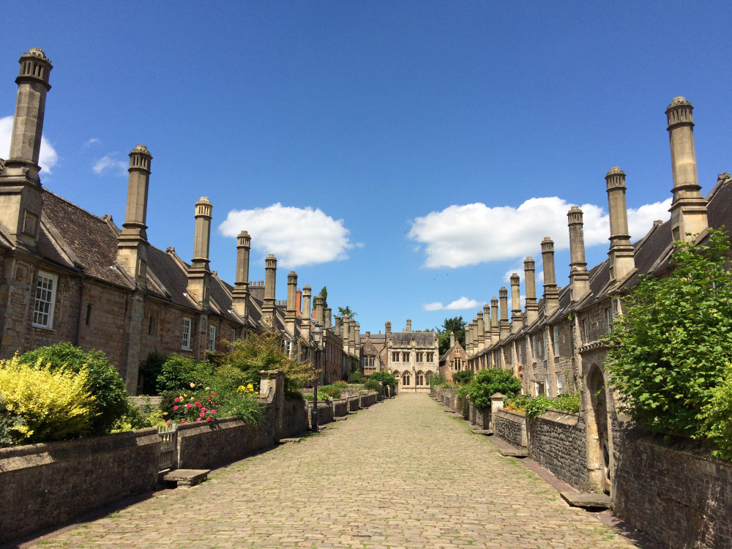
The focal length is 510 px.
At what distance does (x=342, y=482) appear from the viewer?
41.0 feet

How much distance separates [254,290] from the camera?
194 ft

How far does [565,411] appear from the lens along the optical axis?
13.9 metres

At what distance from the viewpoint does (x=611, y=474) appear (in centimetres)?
986

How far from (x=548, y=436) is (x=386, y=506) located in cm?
668

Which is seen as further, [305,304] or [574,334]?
[305,304]

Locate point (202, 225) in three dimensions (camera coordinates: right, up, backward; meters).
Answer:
(-9.39, 2.84, -29.28)

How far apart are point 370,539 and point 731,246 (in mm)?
8959

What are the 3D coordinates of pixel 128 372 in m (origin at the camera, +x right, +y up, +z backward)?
(-10.09, -4.18, -21.67)

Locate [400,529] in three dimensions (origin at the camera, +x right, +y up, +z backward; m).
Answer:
(0.58, -4.22, -8.45)

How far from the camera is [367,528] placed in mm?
8492

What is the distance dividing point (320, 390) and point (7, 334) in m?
27.2

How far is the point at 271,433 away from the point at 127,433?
10.2 m

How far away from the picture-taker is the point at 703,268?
8.25 metres

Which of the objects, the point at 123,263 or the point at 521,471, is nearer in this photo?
the point at 521,471

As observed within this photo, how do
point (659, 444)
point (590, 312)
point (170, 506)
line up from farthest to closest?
point (590, 312)
point (170, 506)
point (659, 444)

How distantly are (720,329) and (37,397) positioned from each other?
10.6 meters

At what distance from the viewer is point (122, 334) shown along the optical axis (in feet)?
70.9

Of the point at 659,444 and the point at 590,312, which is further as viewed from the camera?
the point at 590,312

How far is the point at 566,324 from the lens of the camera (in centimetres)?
3142

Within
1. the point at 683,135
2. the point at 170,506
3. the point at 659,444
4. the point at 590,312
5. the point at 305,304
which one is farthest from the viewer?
the point at 305,304

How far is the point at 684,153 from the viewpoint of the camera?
20281mm

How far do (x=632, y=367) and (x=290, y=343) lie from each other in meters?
37.5
